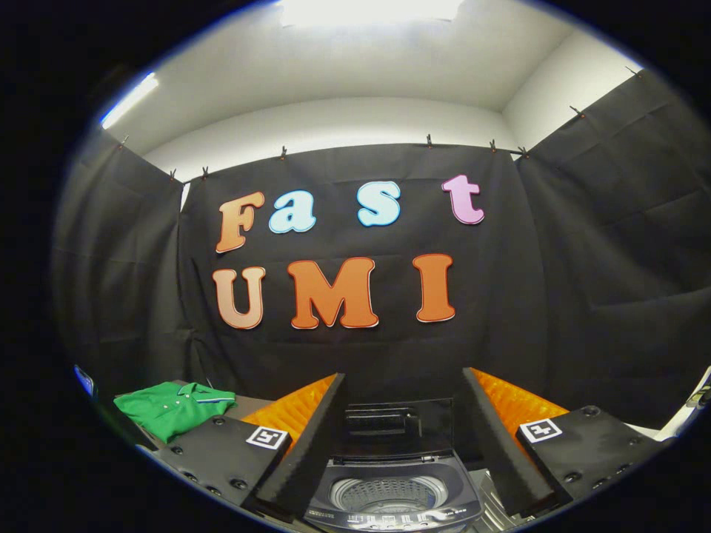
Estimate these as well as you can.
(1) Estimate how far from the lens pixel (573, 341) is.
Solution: Roughly 0.684 m.
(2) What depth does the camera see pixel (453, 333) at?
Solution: Roughly 0.940 m.
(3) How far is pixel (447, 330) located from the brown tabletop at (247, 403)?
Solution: Roughly 0.830 m.
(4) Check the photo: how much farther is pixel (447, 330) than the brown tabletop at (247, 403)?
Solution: Roughly 0.473 m.
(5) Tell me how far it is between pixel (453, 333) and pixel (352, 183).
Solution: Roughly 0.981 m.
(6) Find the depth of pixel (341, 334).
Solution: Roughly 1.009 m.
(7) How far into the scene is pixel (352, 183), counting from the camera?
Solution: Roughly 1.212 m.
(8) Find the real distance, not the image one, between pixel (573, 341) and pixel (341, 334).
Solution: Roughly 1.051 m.
